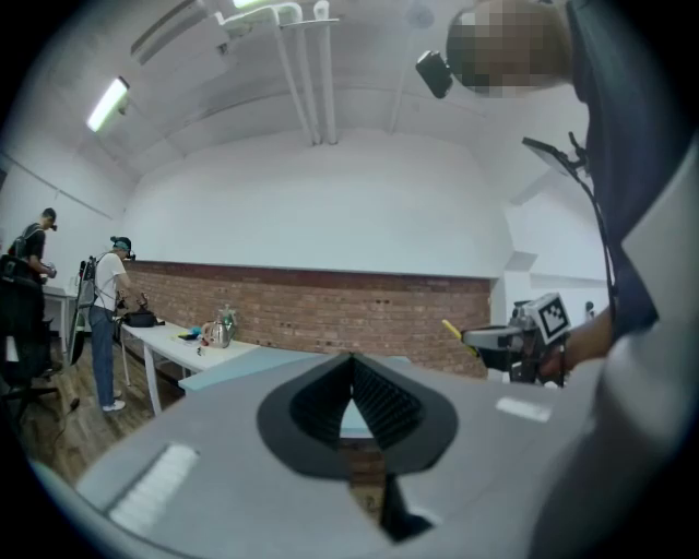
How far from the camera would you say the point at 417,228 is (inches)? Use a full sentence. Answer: The point at 417,228 lies at roughly 48.0 in from the camera.
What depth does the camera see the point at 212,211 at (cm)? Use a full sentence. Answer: The point at 212,211 has a depth from the camera of 122.6 cm.
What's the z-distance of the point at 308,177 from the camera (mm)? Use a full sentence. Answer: In camera coordinates, the point at 308,177 has a depth of 1285 mm.
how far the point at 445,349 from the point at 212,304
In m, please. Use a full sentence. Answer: The real-world distance between the point at 445,349 and the point at 212,304 is approximately 2.069 m.
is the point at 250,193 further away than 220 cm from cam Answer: No
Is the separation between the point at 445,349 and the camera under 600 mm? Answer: No
